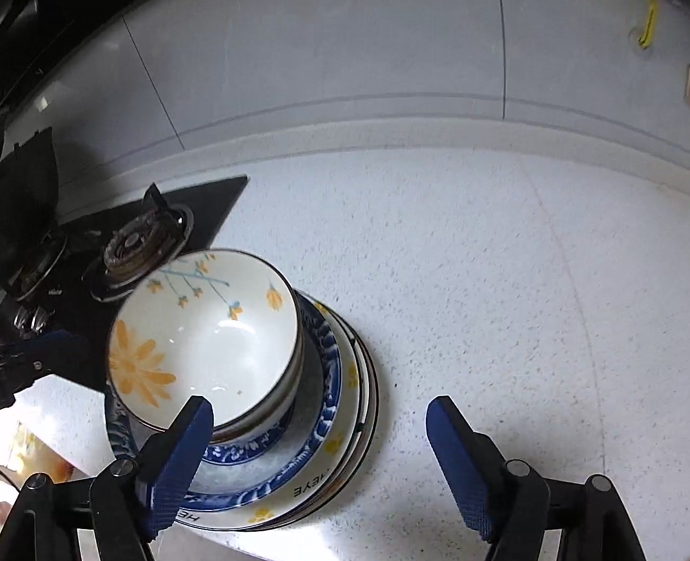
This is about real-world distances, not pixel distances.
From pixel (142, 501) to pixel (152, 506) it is 3 mm.
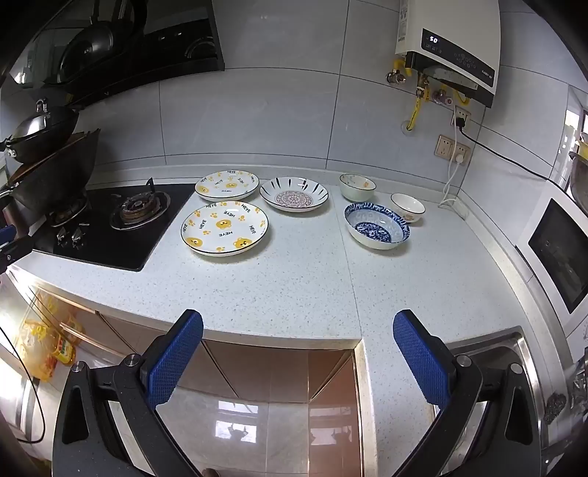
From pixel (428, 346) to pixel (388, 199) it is 807 mm.
